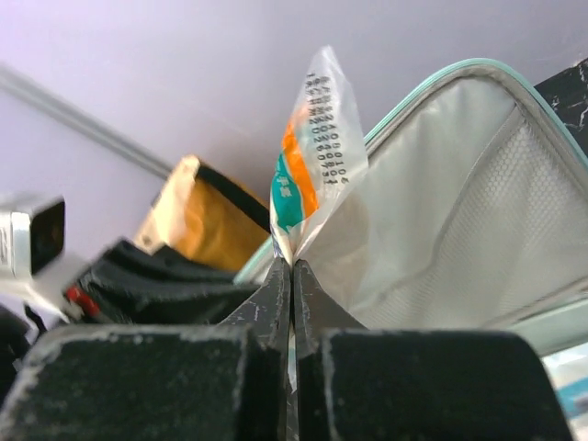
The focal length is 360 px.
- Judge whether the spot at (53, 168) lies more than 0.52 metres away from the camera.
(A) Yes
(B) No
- (A) Yes
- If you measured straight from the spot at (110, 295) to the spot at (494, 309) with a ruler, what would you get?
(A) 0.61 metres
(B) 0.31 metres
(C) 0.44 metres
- (B) 0.31 metres
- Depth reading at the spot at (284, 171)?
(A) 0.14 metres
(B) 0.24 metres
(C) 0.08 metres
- (A) 0.14 metres
